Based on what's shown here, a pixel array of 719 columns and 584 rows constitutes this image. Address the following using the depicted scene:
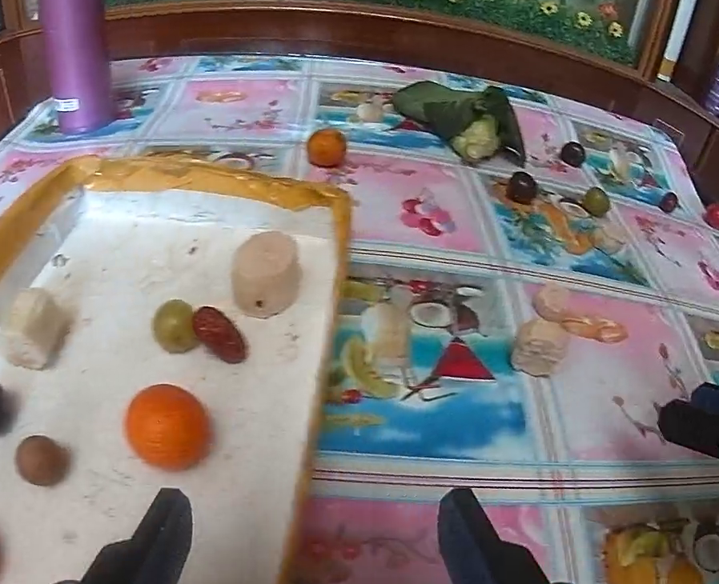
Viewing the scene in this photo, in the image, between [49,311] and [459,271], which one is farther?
[459,271]

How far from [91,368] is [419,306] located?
178mm

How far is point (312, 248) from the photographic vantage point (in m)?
0.295

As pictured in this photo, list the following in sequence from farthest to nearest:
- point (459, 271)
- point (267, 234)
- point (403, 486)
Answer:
point (459, 271) → point (267, 234) → point (403, 486)

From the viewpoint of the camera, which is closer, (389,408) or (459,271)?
(389,408)

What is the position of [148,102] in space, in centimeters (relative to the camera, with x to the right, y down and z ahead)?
(-21.8, -21.3, 46.9)

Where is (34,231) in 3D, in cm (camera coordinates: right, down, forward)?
(-18.9, -4.3, 24.4)

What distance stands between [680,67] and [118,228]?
1740 millimetres

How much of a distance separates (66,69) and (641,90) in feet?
4.721

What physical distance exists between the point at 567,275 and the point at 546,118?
0.917ft

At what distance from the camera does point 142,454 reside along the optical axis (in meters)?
0.166

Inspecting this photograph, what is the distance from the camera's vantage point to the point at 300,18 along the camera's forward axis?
111.2 cm

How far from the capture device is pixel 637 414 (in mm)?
242

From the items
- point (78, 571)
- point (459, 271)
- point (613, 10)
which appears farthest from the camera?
point (613, 10)

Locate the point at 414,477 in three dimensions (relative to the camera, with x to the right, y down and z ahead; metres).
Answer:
(0.024, 0.078, 0.199)

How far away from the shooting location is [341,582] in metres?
0.160

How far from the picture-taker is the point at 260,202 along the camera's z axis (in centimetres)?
29.2

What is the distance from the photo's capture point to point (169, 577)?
0.083m

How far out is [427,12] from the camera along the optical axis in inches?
44.83

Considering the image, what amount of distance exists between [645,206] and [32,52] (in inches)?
57.86

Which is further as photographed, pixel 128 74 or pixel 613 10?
pixel 613 10

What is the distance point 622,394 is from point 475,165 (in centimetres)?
25.0

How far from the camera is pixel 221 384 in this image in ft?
0.717
